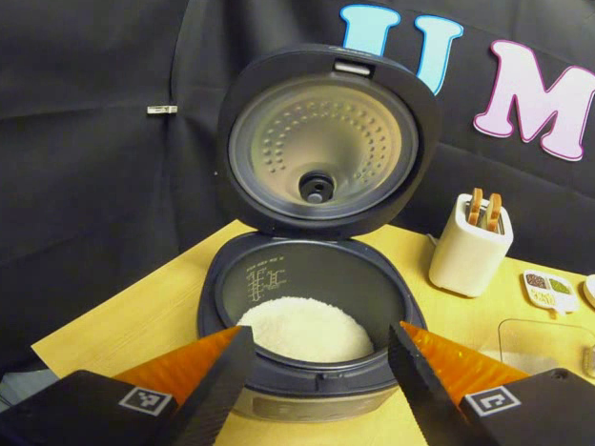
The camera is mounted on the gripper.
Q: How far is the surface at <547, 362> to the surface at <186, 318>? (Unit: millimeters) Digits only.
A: 597
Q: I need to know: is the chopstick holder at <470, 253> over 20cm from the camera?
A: yes
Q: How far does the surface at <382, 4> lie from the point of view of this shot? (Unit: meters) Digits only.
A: 0.579
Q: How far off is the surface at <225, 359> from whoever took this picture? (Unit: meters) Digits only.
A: 0.114
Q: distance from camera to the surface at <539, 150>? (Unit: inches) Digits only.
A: 22.3
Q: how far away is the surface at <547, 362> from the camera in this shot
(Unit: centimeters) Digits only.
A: 32.7
